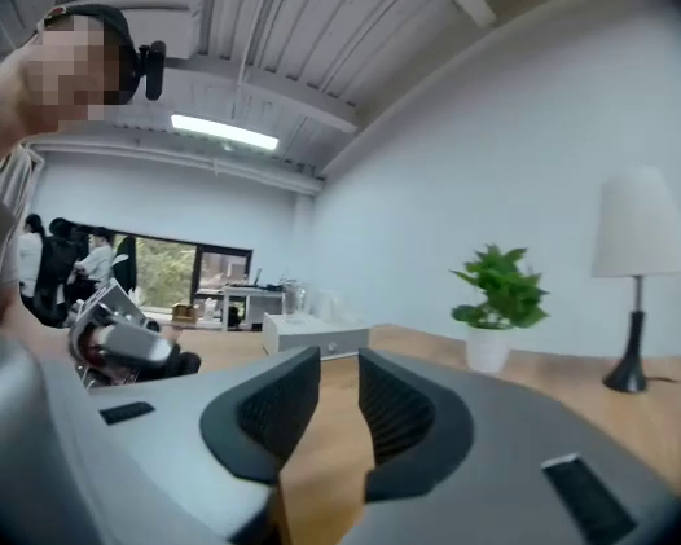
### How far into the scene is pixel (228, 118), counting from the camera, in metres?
1.96 metres

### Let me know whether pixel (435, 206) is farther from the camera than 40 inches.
Yep

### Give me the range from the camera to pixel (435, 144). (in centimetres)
120 centimetres

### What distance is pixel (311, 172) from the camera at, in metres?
3.26 metres

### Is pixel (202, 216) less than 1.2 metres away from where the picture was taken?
Nope

